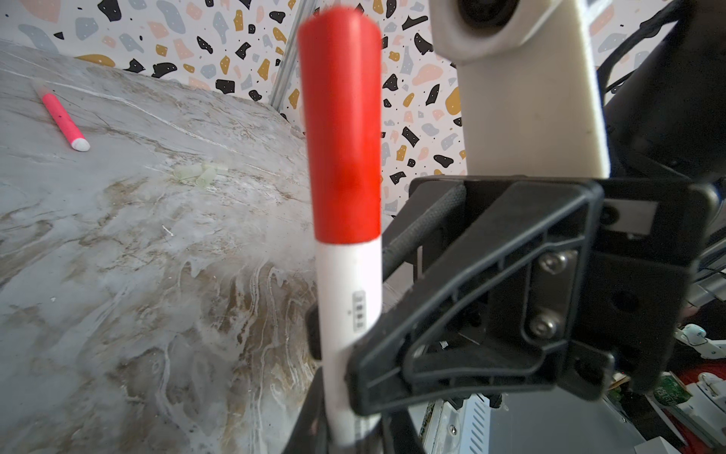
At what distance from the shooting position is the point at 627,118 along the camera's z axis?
4.67 inches

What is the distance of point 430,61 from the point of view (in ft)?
2.056

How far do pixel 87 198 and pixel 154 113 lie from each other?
0.241 m

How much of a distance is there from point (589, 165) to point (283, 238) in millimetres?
360

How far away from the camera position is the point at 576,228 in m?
0.078

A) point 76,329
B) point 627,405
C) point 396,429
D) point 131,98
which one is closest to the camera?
point 396,429

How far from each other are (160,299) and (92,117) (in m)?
0.301

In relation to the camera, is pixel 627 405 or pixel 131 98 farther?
pixel 627 405

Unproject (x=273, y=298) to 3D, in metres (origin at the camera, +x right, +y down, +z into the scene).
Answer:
(-0.103, 0.067, 0.307)

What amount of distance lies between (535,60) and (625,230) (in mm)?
59

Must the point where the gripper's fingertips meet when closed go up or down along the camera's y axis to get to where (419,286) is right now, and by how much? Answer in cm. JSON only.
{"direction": "up", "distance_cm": 3.9}

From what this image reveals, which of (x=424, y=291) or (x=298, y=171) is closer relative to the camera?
(x=424, y=291)

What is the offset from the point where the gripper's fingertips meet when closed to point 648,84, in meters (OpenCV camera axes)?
(0.129, -0.115, 0.019)

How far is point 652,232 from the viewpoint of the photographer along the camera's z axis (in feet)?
0.253

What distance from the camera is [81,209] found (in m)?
0.259

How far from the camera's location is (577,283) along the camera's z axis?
0.082 metres

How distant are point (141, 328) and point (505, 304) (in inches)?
10.69

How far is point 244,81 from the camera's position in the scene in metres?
0.725

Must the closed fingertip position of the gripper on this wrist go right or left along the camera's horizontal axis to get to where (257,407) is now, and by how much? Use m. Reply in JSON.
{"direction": "left", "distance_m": 0.087}

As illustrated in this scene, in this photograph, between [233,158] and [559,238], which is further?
[233,158]

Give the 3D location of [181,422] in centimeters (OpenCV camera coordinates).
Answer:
(-13.2, 12.7, 18.9)

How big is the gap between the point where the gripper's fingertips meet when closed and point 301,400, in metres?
0.185

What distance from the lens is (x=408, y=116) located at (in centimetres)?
67.6

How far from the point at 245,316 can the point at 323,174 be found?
0.264 m

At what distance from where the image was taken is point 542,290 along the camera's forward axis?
3.35 inches

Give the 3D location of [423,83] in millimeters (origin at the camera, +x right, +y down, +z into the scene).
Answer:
(162, -364, 644)

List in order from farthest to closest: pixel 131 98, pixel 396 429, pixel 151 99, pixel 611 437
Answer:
pixel 611 437 > pixel 151 99 > pixel 131 98 > pixel 396 429
